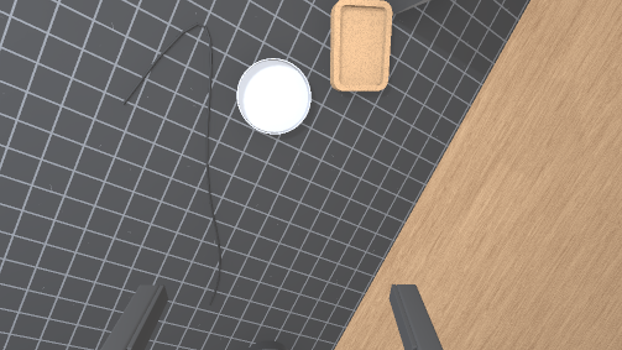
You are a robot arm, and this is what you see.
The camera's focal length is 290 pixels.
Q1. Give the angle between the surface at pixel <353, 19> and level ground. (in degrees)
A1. 0

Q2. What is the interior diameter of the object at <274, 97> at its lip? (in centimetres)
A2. 10.0

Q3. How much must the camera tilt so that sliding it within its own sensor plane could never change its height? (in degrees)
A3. 21

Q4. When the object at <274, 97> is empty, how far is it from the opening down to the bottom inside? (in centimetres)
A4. 1.5

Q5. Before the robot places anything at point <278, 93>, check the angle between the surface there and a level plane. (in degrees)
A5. 0

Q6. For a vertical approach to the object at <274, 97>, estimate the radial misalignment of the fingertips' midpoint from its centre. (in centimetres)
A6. 8.3

